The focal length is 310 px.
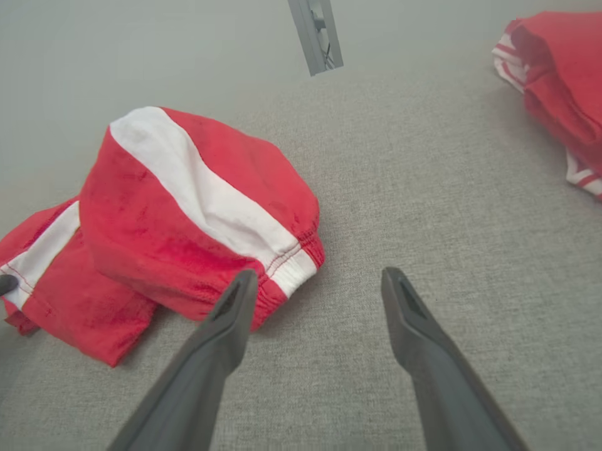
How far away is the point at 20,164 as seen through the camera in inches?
33.06

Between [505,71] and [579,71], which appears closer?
[579,71]

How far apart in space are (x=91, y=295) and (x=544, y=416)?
0.712 ft

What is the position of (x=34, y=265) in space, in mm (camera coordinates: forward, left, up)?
(189, 161, -24)

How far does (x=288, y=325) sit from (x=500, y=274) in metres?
0.10

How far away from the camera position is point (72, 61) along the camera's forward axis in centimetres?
66.5

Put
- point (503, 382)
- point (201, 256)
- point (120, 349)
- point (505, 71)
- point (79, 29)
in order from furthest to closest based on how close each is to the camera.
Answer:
point (79, 29) > point (505, 71) > point (120, 349) > point (201, 256) > point (503, 382)

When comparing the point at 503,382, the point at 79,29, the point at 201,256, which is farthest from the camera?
the point at 79,29

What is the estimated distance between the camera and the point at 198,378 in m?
0.06

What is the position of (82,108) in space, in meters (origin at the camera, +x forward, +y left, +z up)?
(0.734, 0.495, 0.266)

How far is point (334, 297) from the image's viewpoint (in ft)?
0.51

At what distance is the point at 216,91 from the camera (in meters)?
0.70

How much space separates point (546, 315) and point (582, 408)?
1.42 inches

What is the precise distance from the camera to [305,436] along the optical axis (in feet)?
0.40

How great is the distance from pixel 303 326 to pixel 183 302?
58 mm

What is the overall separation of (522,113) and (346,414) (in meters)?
0.22

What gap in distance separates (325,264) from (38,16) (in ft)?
2.60

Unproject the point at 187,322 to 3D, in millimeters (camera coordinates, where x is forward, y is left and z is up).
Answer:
(174, 64, -55)

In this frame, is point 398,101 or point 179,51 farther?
point 179,51

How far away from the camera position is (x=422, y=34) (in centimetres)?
61.2

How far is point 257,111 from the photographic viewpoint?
0.34 meters

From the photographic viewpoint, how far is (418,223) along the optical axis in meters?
0.17

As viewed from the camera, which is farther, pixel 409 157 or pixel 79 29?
pixel 79 29
